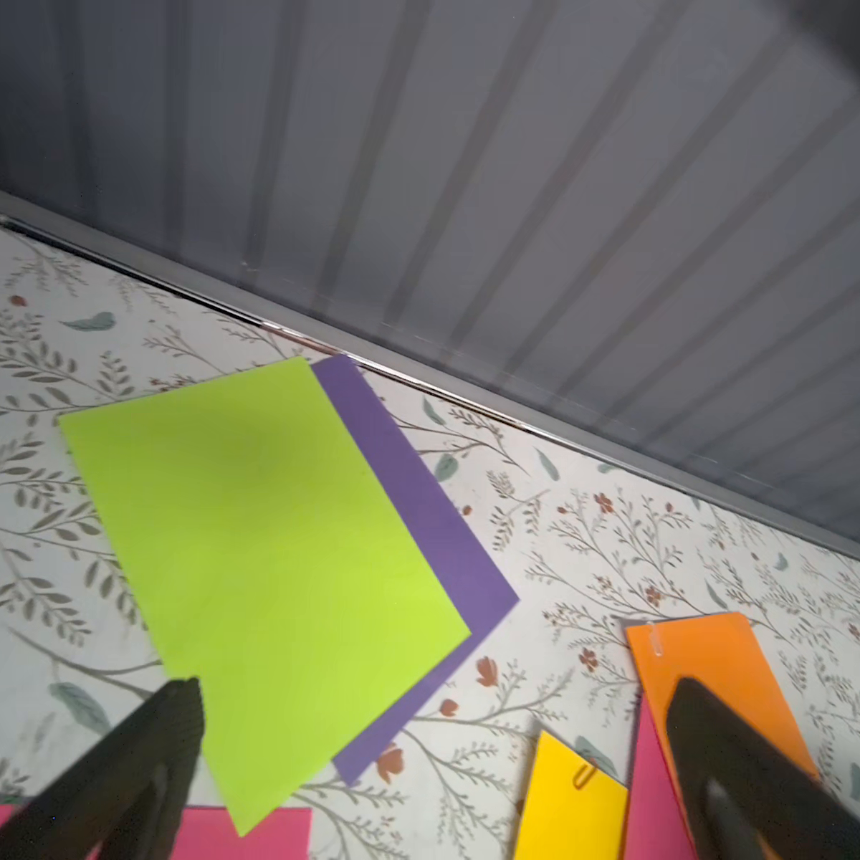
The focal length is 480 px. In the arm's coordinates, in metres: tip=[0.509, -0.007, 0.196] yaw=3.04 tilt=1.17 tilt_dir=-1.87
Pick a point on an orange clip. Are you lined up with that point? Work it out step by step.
Orange clip: pixel (585, 775)
Where the gripper would land if lowered vertically: (262, 772)
Offset right in the image ≈ 0.187 m
Offset up in the image ≈ 0.004 m
Image right, in the arm's axes = (cos(yaw), sin(yaw)) = (cos(3.04), sin(3.04)) = (-0.995, 0.101)
Image up, in the arm's axes = (-sin(yaw), cos(yaw)) = (-0.101, -0.995)
Move = offset right × image right + offset up × image up = 0.187 × (-0.995, 0.101) + 0.004 × (-0.101, -0.995) = (-0.186, 0.015) m
Target = tip + move = (0.509, -0.007) + (-0.186, 0.015) = (0.323, 0.008) m
Distance to move = √((-0.186)² + 0.015²) = 0.187 m
Lined up (within 0.02 m)? 0.187 ≥ 0.02, so no
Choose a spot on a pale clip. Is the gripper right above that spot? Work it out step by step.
Pale clip: pixel (656, 639)
Where the gripper would land if lowered vertically: (262, 772)
Offset right in the image ≈ 0.270 m
Offset up in the image ≈ 0.085 m
Image right, in the arm's axes = (cos(yaw), sin(yaw)) = (cos(3.04), sin(3.04)) = (-0.995, 0.101)
Image up, in the arm's axes = (-sin(yaw), cos(yaw)) = (-0.101, -0.995)
Move = offset right × image right + offset up × image up = 0.270 × (-0.995, 0.101) + 0.085 × (-0.101, -0.995) = (-0.277, -0.057) m
Target = tip + move = (0.509, -0.007) + (-0.277, -0.057) = (0.232, -0.064) m
Distance to move = √((-0.277)² + (-0.057)²) = 0.283 m
Lined up (within 0.02 m)? 0.283 ≥ 0.02, so no
